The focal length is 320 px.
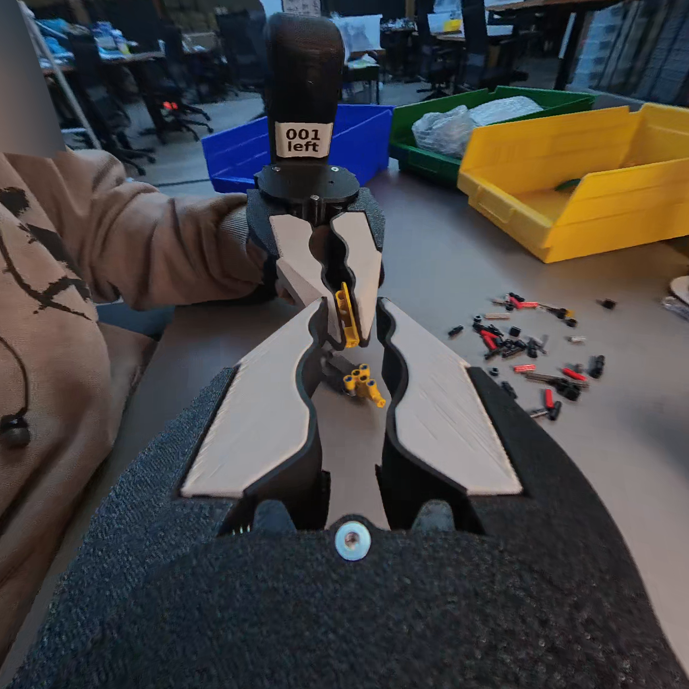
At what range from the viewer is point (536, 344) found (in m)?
0.273

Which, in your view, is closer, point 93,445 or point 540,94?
point 93,445

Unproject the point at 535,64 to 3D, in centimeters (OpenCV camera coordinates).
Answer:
(262.4, -383.2, 412.6)

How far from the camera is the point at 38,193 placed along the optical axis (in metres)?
0.283

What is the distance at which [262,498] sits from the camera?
65mm

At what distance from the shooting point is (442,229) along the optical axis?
43.8cm

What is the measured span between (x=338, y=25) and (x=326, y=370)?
2957 mm

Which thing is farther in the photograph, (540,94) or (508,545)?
(540,94)

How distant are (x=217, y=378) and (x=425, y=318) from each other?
0.830 feet

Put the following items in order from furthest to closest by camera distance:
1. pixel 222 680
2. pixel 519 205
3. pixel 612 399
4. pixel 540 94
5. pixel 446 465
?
pixel 540 94 > pixel 519 205 > pixel 612 399 > pixel 446 465 > pixel 222 680

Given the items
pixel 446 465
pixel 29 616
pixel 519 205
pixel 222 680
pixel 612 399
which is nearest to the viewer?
pixel 222 680

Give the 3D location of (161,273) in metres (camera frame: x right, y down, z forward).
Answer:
(-0.182, -0.072, 0.327)

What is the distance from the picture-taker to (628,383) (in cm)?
23.8

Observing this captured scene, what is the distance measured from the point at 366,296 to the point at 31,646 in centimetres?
24.5

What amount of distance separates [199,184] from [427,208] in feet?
9.604

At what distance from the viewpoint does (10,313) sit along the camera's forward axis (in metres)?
0.199

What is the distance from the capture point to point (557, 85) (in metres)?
2.554

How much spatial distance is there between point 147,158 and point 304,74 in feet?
14.055

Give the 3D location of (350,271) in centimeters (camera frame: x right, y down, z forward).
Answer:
(0.4, -4.4, 18.7)

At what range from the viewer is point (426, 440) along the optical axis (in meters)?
0.073

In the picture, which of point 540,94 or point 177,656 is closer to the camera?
point 177,656

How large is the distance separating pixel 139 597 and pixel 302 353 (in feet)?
0.211

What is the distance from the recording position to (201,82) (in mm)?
4623
